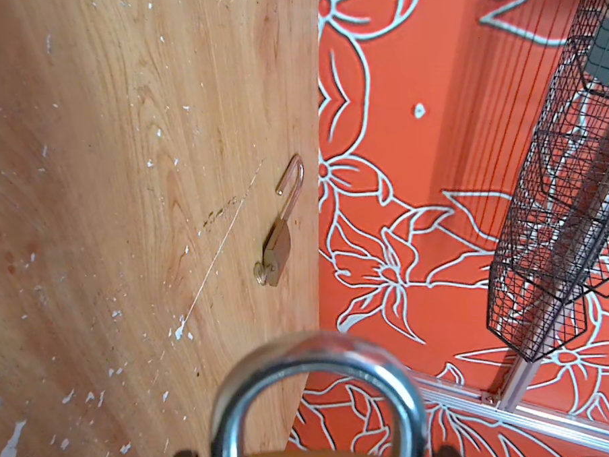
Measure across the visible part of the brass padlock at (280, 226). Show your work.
Physical span ≈ 15.3 cm
Opposite edges: (265, 285), (299, 156)
Span in the image = √((299 - 265)² + (285 - 156)²) = 133 px
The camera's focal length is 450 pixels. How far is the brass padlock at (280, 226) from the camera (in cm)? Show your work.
Depth = focal length × physical span / span in the image = 450 × 15.3 / 133 = 51.8 cm
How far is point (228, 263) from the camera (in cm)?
40.1
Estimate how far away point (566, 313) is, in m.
0.726
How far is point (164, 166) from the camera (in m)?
0.276
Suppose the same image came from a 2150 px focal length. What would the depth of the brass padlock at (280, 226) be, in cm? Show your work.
Depth = focal length × physical span / span in the image = 2150 × 15.3 / 133 = 247.3 cm
